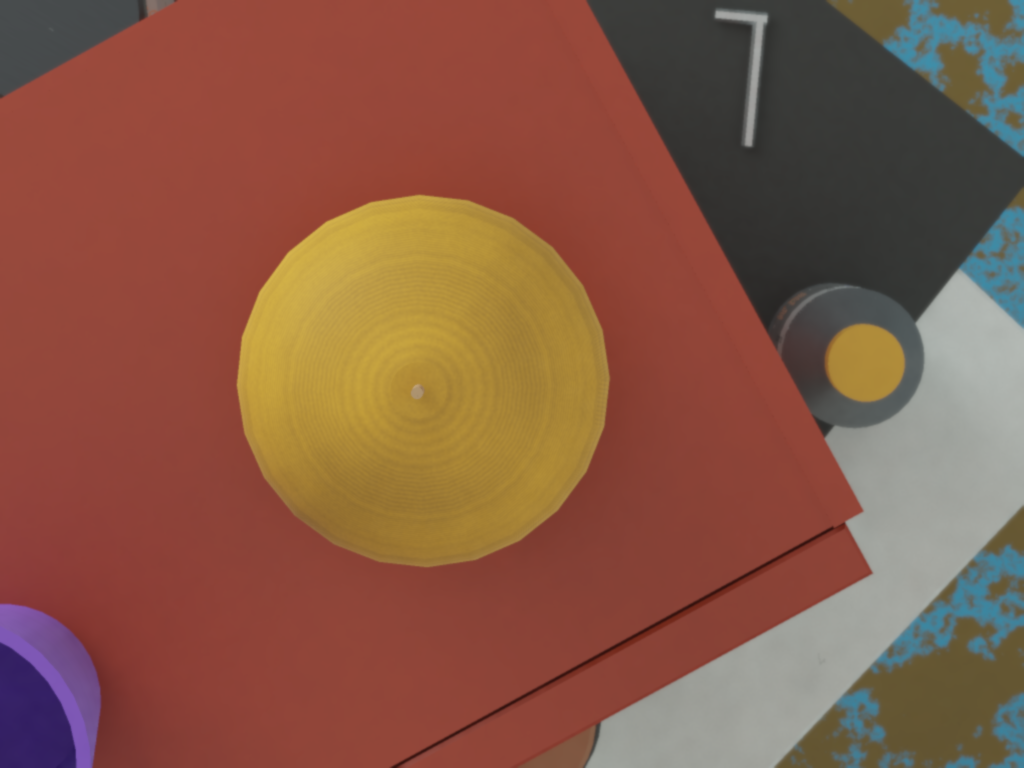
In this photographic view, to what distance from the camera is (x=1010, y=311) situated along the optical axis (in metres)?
2.069

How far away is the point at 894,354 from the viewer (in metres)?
1.197

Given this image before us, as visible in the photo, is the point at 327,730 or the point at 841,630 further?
the point at 841,630

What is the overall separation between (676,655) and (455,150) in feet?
0.434

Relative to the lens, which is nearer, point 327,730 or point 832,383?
point 327,730

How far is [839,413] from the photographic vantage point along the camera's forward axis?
1.230 meters

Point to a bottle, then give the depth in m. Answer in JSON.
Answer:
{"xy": [849, 353], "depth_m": 1.197}

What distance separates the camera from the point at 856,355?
1.197m

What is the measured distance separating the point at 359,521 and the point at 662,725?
692mm

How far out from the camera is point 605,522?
2.409 ft

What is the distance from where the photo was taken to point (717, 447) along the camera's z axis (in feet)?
2.405

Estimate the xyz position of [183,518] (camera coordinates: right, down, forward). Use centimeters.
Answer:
(-7.9, 3.2, 73.4)

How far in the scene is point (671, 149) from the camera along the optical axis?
1329 millimetres

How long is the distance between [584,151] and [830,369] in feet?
1.584

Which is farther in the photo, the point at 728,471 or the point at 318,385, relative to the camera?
the point at 728,471

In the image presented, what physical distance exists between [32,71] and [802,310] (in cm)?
32.5

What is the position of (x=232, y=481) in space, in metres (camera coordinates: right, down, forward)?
(-0.067, 0.023, 0.734)

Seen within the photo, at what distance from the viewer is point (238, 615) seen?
2.413ft
